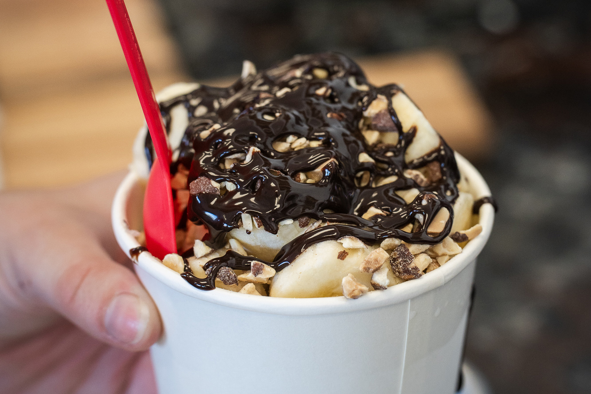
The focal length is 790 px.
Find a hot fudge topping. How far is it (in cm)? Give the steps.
Position in the image: (306, 159)
Opposite edges: (145, 143), (457, 179)
Size in the image = √((457 - 145)² + (179 - 143)²) = 314 px
True size ≈ 8.6 cm
Depth = focal length × true size / size in the image = 790 × 8.6 / 314 = 21.6 cm
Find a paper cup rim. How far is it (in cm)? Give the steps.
Position in the image: (307, 304)
Opposite edges: (138, 265), (478, 254)
Size in the image = √((478 - 138)² + (265 - 254)²) = 340 px
True size ≈ 8.6 cm
Depth = focal length × true size / size in the image = 790 × 8.6 / 340 = 20.0 cm
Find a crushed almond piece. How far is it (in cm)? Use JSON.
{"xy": [404, 263], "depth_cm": 20.1}
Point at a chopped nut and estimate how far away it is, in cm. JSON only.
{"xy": [445, 248], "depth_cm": 20.9}
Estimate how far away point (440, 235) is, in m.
0.205
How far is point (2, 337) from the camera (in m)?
0.299
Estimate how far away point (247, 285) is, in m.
0.200
